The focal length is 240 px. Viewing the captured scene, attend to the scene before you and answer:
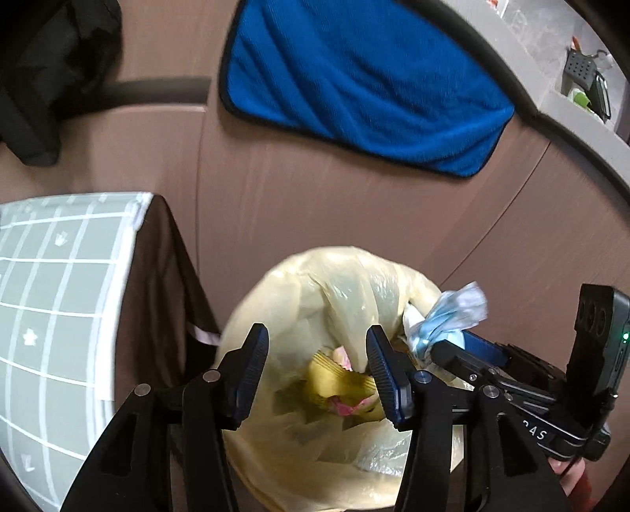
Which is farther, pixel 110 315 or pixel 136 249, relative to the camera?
pixel 136 249

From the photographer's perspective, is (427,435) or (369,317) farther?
(369,317)

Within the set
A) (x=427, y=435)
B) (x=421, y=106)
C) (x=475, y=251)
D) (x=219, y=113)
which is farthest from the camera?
(x=475, y=251)

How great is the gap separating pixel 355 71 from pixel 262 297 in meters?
0.21

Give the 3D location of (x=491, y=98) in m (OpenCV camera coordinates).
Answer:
(0.221, -0.211, 0.186)

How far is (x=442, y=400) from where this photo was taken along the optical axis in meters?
0.06

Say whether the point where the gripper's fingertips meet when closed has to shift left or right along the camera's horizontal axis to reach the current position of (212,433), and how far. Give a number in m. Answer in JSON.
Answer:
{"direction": "left", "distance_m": 0.028}

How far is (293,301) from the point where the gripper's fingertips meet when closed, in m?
0.05

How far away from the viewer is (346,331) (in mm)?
199

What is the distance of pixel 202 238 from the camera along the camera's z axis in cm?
27.7

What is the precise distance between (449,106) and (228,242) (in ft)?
1.03

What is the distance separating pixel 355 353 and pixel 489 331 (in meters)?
0.28

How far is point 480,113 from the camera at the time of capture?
0.20 meters

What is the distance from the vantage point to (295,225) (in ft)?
0.98

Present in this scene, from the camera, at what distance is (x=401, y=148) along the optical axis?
23.4cm

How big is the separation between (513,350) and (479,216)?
26.2 cm

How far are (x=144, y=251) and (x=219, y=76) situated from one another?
16.5 centimetres

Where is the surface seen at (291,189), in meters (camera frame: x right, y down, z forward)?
(-0.028, -0.085, 0.258)

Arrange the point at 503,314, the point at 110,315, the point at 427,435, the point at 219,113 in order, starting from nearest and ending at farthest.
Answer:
the point at 427,435, the point at 110,315, the point at 219,113, the point at 503,314

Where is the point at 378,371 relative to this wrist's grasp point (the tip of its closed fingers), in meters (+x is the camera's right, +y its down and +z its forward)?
(0.027, 0.011, -0.035)

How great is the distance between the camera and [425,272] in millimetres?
448

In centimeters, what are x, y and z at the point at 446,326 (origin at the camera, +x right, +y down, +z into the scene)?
(8.9, 4.1, 14.5)

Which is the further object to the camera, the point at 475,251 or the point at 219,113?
the point at 475,251

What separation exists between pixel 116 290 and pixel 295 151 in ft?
0.67

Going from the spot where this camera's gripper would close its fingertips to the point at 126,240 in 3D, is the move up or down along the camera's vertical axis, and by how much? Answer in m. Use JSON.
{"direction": "up", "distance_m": 0.056}

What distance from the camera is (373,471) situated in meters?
0.10

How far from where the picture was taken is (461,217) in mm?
362
